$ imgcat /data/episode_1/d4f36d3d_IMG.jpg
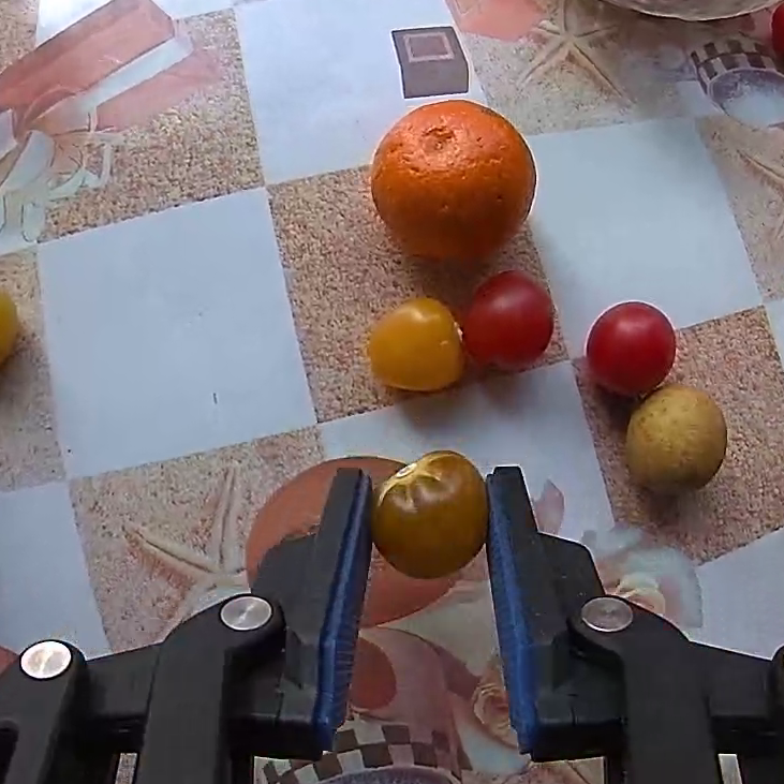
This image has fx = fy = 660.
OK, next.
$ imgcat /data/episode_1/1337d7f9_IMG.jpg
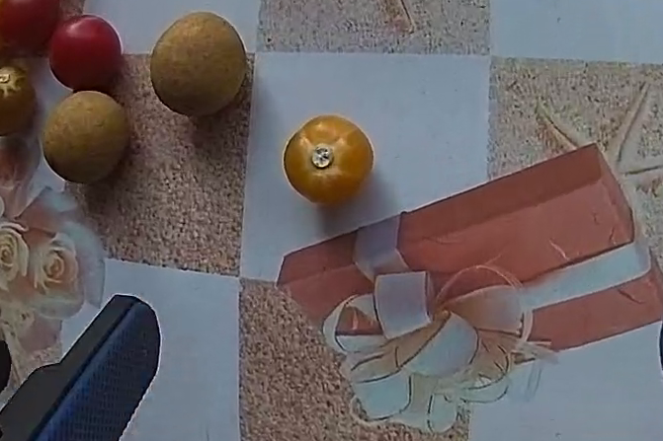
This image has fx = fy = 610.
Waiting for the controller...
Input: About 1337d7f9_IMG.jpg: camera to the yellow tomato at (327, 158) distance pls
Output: 14.2 cm.
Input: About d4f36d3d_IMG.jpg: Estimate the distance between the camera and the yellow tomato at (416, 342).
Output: 14.6 cm.
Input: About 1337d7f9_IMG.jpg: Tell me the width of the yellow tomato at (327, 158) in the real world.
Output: 2.1 cm.
